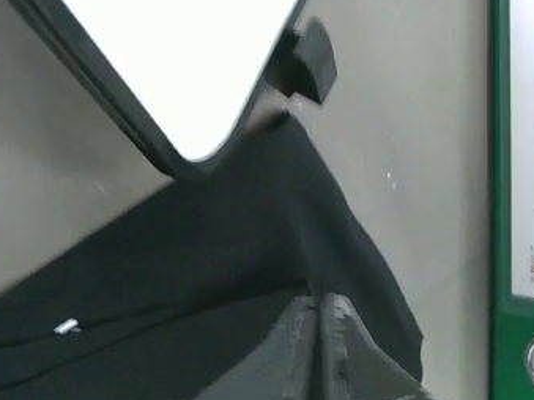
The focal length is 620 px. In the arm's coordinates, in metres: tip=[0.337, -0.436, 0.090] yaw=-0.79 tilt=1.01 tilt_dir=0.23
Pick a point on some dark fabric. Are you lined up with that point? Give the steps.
Dark fabric: pixel (174, 292)
Going straight down, the gripper lands at: (186, 280)
Gap right in the image ~ -0.004 m
Gap up in the image ~ -0.004 m
Image right, in the arm's axes = (cos(yaw), sin(yaw)) = (cos(-0.79), sin(-0.79)) = (0.704, -0.710)
Image up, in the arm's axes = (-sin(yaw), cos(yaw)) = (0.710, 0.704)
Move = gap right * image right + gap up * image up = -0.004 * (0.704, -0.710) + (-0.004) * (0.710, 0.704) = (-0.006, 0.000) m
New position = tip + move = (0.337, -0.436) + (-0.006, 0.000) = (0.331, -0.436) m
Length of the move = sqrt((-0.006)**2 + 0.000**2) = 0.006 m
Lined up (within 0.02 m)? 0.006 < 0.02, so yes
